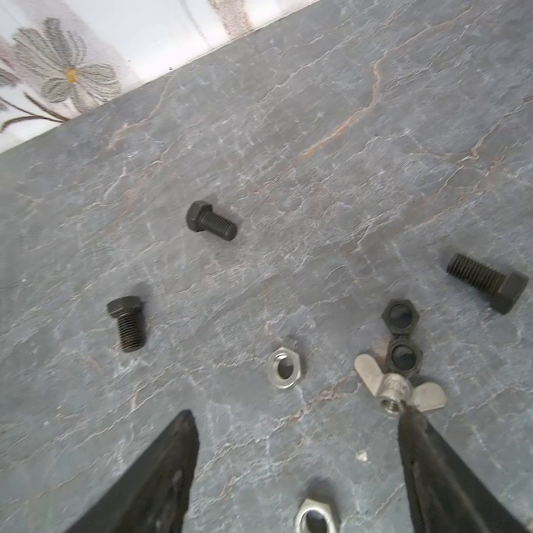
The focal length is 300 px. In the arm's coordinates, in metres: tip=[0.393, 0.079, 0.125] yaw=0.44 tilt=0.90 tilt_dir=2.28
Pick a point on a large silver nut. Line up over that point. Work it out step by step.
Large silver nut: pixel (313, 506)
Going straight down, the gripper lands at: (349, 406)
Offset right in the image ≈ -0.023 m
Offset up in the image ≈ -0.049 m
Image right, in the arm's axes = (cos(yaw), sin(yaw)) = (cos(0.44), sin(0.44)) = (0.905, 0.426)
Image up, in the arm's axes = (-sin(yaw), cos(yaw)) = (-0.426, 0.905)
Move = offset right × image right + offset up × image up = -0.023 × (0.905, 0.426) + (-0.049) × (-0.426, 0.905) = (0.000, -0.054) m
Target = tip + move = (0.393, 0.079) + (0.000, -0.054) = (0.393, 0.025) m
Length of the move = √(0.000² + (-0.054)²) = 0.054 m
Lined up to begin with (within 0.02 m)? 0.054 ≥ 0.02, so no
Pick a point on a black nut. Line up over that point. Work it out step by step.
Black nut: pixel (399, 315)
Going straight down, the gripper lands at: (349, 406)
Offset right in the image ≈ 0.037 m
Offset up in the image ≈ 0.051 m
Image right, in the arm's axes = (cos(yaw), sin(yaw)) = (cos(0.44), sin(0.44)) = (0.905, 0.426)
Image up, in the arm's axes = (-sin(yaw), cos(yaw)) = (-0.426, 0.905)
Move = offset right × image right + offset up × image up = 0.037 × (0.905, 0.426) + 0.051 × (-0.426, 0.905) = (0.012, 0.062) m
Target = tip + move = (0.393, 0.079) + (0.012, 0.062) = (0.405, 0.141) m
Length of the move = √(0.012² + 0.062²) = 0.063 m
Lined up to begin with (within 0.02 m)? 0.063 ≥ 0.02, so no
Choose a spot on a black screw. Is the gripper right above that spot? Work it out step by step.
Black screw: pixel (203, 220)
Going straight down, the gripper lands at: (349, 406)
Offset right in the image ≈ -0.109 m
Offset up in the image ≈ 0.133 m
Image right, in the arm's axes = (cos(yaw), sin(yaw)) = (cos(0.44), sin(0.44)) = (0.905, 0.426)
Image up, in the arm's axes = (-sin(yaw), cos(yaw)) = (-0.426, 0.905)
Move = offset right × image right + offset up × image up = -0.109 × (0.905, 0.426) + 0.133 × (-0.426, 0.905) = (-0.155, 0.074) m
Target = tip + move = (0.393, 0.079) + (-0.155, 0.074) = (0.238, 0.153) m
Length of the move = √((-0.155)² + 0.074²) = 0.172 m
Lined up (within 0.02 m)? 0.172 ≥ 0.02, so no
